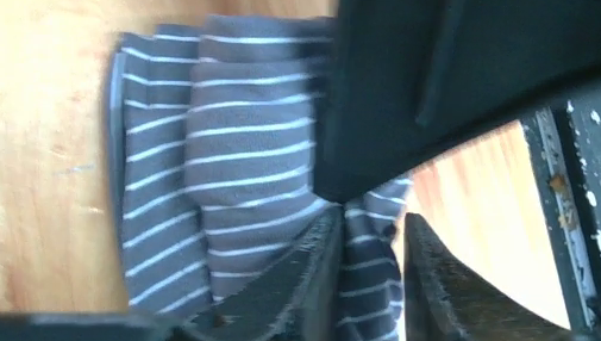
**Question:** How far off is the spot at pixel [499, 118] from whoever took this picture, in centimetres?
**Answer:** about 11.1 cm

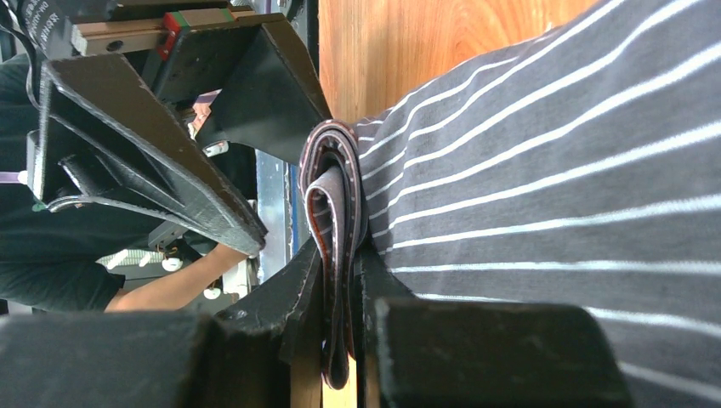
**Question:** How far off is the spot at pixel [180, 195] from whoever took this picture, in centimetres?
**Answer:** about 12.8 cm

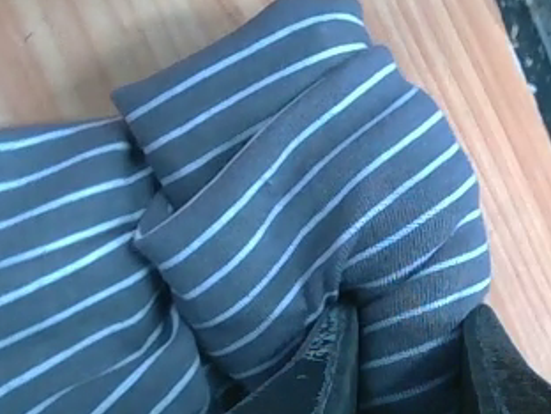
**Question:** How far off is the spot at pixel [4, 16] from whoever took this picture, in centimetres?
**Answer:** about 14.8 cm

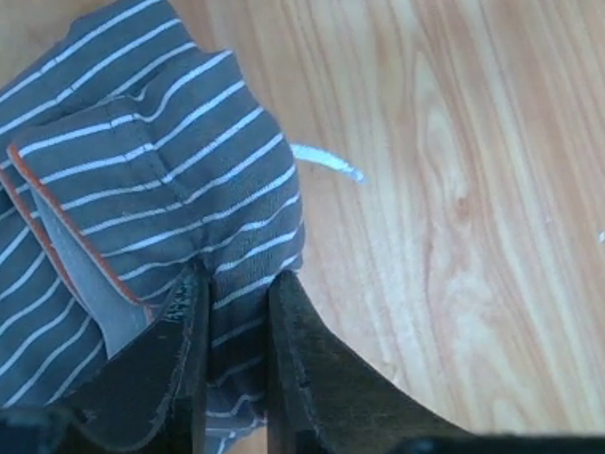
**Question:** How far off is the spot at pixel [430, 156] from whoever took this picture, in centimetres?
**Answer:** about 18.5 cm

